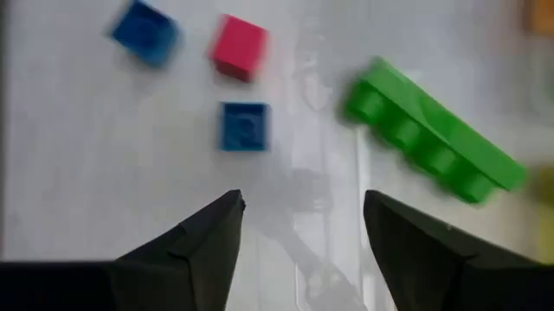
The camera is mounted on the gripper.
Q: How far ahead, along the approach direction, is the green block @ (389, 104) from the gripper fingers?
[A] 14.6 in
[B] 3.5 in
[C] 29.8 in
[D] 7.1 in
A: B
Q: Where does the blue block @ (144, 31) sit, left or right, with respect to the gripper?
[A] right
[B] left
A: B
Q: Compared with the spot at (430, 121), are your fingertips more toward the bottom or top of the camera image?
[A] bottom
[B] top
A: A
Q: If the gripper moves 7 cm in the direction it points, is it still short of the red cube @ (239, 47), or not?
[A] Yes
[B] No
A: A
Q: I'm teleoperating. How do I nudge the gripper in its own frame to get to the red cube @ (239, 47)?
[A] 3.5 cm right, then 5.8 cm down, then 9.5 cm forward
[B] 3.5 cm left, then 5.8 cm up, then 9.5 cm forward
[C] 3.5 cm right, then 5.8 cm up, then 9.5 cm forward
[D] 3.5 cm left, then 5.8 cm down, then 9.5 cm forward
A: B
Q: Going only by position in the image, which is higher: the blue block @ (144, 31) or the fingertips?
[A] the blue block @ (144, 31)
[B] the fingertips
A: A
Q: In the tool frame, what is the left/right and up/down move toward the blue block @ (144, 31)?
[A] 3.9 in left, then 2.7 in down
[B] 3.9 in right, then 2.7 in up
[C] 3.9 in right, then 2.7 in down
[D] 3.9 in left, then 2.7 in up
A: D
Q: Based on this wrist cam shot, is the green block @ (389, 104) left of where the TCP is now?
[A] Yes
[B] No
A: B
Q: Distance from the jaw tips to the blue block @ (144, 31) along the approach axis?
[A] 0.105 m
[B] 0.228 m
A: A
